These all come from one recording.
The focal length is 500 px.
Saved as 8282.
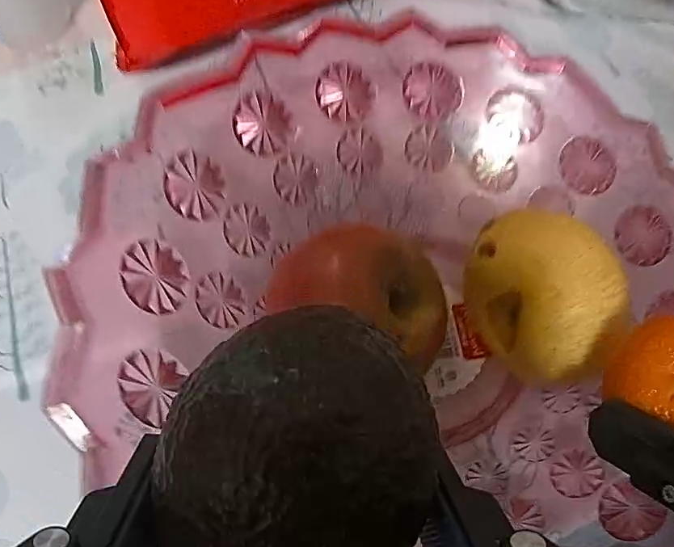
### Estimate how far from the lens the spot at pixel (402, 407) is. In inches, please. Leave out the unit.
3.4

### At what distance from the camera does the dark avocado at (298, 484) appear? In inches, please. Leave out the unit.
2.9

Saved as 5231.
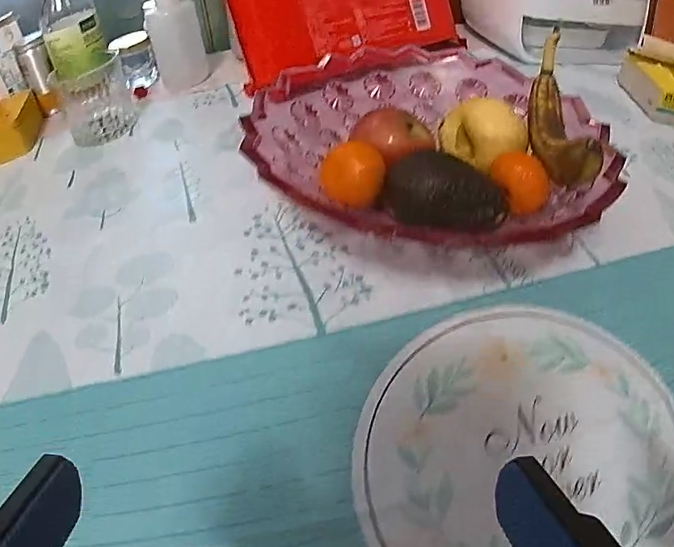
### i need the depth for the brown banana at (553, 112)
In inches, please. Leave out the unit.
13.5

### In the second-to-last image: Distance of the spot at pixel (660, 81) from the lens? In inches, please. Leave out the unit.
13.1

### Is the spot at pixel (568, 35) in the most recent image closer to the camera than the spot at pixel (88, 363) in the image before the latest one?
No

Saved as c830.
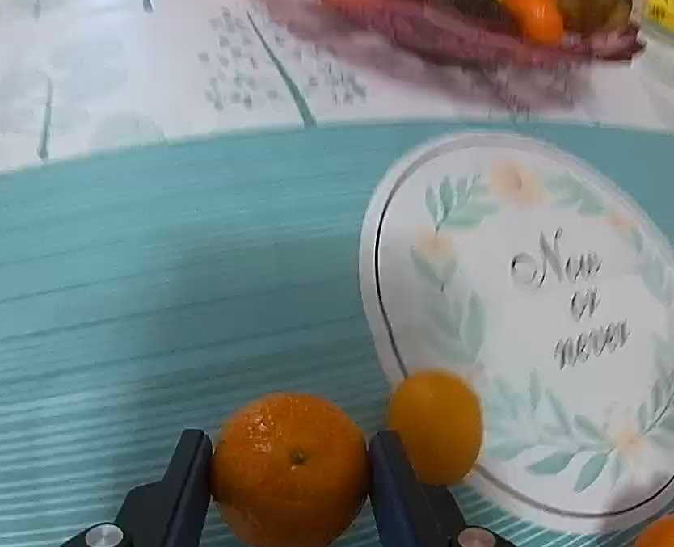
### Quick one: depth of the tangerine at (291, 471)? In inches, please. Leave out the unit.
3.9

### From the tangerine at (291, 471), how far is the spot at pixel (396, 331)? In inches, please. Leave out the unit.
3.6

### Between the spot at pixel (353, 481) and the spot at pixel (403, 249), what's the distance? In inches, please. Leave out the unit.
4.6

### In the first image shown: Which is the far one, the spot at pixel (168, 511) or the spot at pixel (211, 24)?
spot at pixel (211, 24)

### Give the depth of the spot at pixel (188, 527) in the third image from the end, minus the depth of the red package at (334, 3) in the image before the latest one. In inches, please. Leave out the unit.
-16.2

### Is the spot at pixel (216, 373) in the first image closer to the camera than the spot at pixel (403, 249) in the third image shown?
Yes

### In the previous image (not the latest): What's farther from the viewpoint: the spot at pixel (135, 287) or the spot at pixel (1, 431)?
spot at pixel (135, 287)

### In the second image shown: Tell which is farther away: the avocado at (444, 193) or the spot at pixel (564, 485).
avocado at (444, 193)

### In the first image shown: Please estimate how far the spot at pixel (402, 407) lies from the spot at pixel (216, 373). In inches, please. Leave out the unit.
1.3

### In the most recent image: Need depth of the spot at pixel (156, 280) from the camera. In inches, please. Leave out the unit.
6.9

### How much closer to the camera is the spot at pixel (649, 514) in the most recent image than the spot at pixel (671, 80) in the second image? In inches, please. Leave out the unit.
11.9

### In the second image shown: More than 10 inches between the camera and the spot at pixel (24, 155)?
Yes

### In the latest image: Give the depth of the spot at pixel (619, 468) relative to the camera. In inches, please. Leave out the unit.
6.8

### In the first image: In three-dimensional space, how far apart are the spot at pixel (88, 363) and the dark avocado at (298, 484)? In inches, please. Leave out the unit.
3.9

